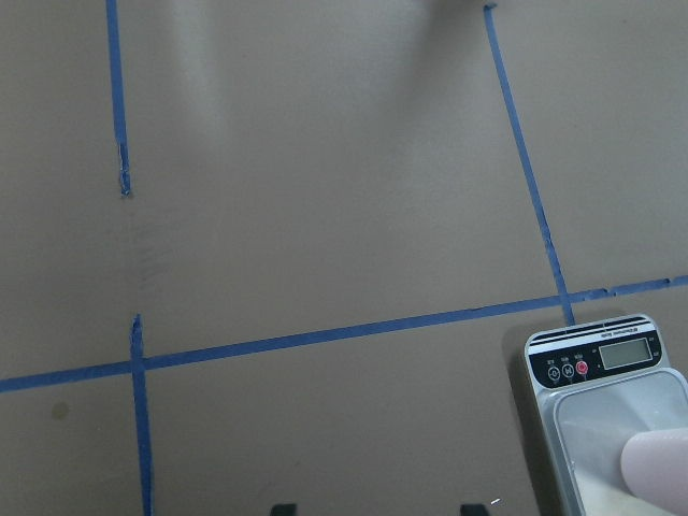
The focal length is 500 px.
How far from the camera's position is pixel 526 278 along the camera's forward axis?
19.49 inches

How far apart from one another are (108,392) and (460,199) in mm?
364

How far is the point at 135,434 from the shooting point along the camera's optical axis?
395 mm

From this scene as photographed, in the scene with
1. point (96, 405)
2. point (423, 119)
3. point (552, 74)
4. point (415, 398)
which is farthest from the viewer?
point (552, 74)

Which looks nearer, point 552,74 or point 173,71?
point 173,71

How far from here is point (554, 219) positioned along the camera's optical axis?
0.518 meters

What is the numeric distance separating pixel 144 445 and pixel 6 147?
0.281m

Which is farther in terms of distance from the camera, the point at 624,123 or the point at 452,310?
the point at 624,123

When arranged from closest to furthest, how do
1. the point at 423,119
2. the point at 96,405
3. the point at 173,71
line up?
1. the point at 96,405
2. the point at 173,71
3. the point at 423,119

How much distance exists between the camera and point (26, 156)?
432 millimetres

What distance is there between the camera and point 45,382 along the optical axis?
39.2 cm

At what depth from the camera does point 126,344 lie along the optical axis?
0.411m

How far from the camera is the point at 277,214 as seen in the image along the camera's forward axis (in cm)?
46.2

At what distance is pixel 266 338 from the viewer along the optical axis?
433 mm

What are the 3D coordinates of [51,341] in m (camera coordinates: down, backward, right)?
(0.064, -0.400, -0.235)

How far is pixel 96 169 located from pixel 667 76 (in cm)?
64.2

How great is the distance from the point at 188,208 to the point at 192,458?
0.212 meters

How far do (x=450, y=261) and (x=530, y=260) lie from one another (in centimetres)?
8.5

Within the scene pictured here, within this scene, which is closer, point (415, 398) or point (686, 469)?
point (686, 469)

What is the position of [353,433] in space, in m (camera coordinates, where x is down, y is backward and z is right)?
(0.148, -0.427, 0.007)

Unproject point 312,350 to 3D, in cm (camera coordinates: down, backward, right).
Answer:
(7.9, -43.8, -2.8)

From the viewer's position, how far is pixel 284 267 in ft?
1.482

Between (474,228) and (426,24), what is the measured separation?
0.236m
